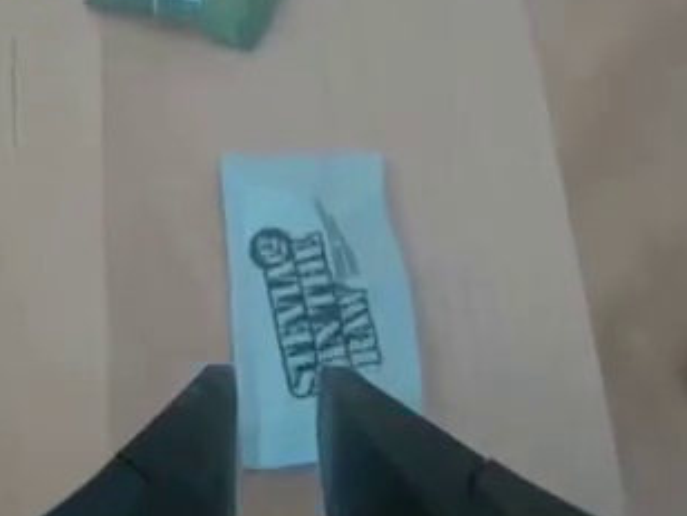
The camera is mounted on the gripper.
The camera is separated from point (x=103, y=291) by 12.7 centimetres.
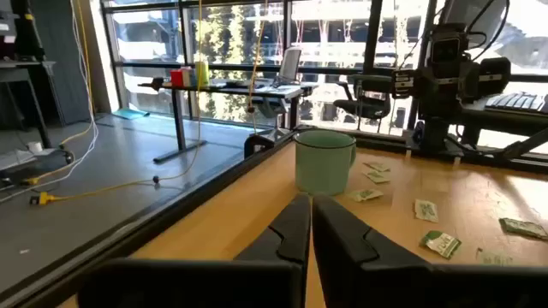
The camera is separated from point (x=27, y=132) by 296.4 centimetres.
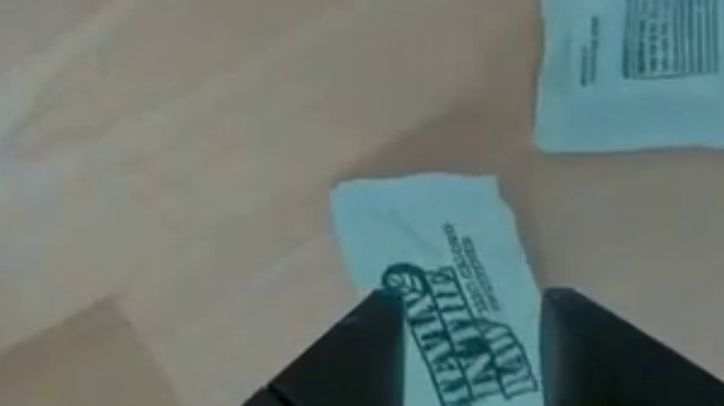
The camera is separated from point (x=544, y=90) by 13.6 centimetres.
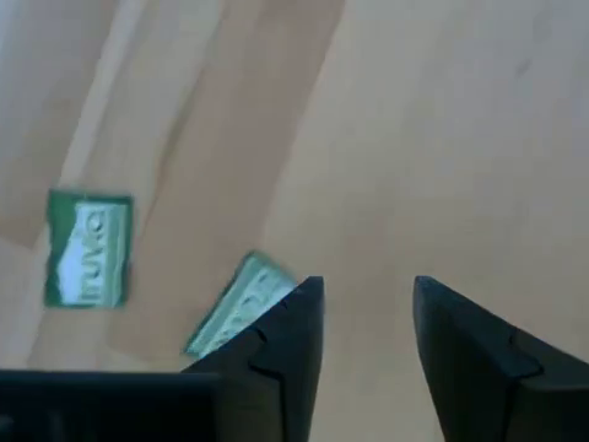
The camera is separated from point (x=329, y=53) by 15.4 centimetres.
